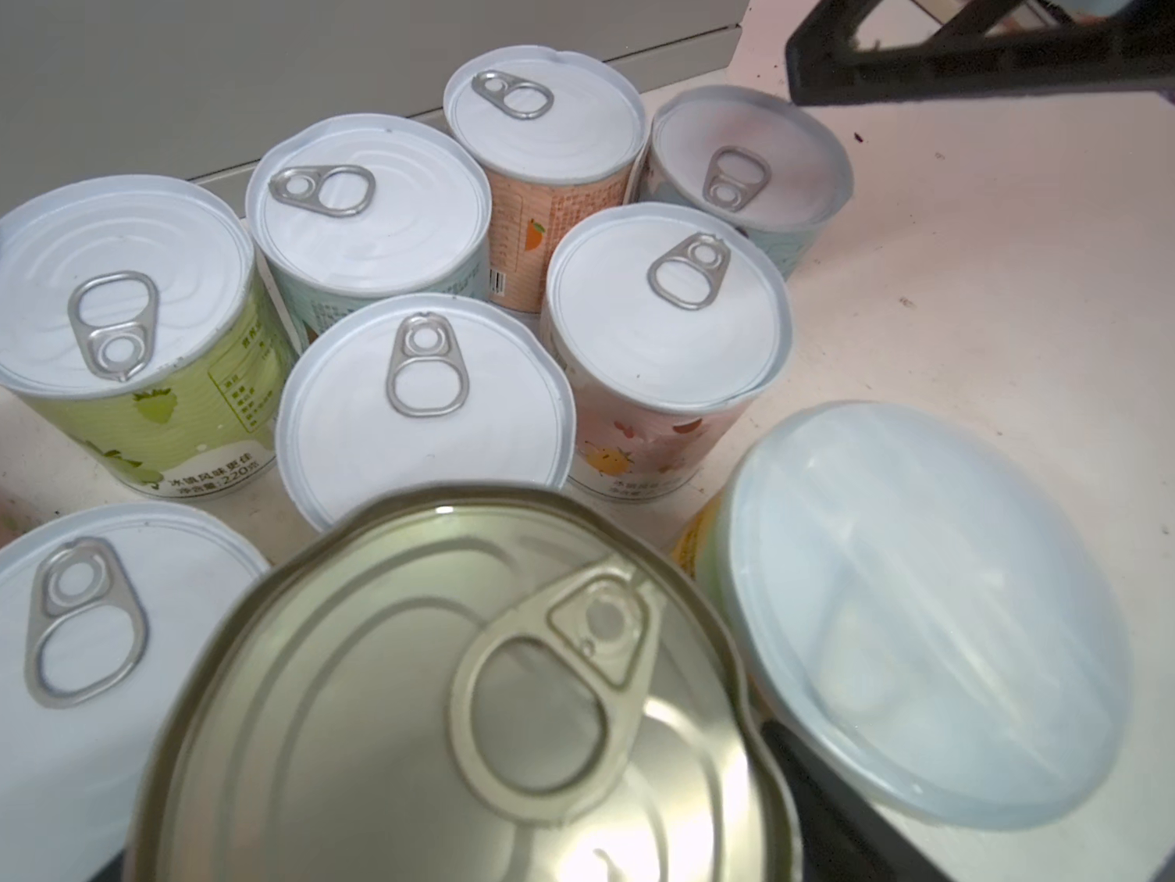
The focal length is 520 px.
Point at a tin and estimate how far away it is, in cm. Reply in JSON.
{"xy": [543, 110], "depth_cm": 19.2}
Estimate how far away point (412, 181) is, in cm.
17.1
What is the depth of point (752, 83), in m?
0.323
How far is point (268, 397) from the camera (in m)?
0.169
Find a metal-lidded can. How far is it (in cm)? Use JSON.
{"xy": [112, 312], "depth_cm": 14.0}
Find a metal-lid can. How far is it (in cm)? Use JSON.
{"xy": [366, 198], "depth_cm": 16.3}
